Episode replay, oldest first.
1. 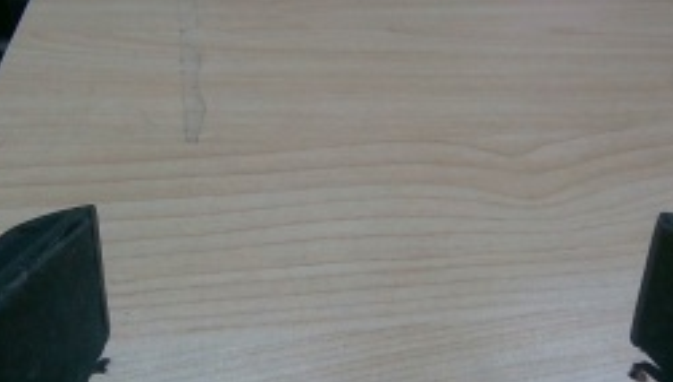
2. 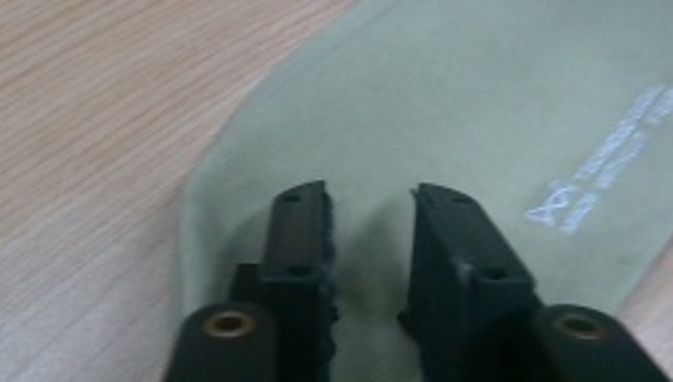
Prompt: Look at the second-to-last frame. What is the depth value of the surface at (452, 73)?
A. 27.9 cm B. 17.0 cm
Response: A. 27.9 cm

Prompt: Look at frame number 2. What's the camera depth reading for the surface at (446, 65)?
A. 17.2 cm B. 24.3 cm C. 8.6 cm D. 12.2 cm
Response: D. 12.2 cm

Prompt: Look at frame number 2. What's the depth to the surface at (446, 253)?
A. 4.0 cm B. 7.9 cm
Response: B. 7.9 cm

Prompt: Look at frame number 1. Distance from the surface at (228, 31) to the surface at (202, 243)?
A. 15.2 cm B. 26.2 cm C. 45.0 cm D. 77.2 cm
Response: A. 15.2 cm

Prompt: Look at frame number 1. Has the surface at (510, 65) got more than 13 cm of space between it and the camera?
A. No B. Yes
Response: B. Yes

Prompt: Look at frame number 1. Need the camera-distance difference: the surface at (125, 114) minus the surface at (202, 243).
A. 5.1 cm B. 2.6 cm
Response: A. 5.1 cm

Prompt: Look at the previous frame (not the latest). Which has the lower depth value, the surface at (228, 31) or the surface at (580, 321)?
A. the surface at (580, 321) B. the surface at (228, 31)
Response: A. the surface at (580, 321)

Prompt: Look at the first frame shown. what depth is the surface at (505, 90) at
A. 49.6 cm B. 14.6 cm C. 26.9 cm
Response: C. 26.9 cm

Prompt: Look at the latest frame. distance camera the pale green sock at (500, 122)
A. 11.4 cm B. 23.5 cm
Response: A. 11.4 cm

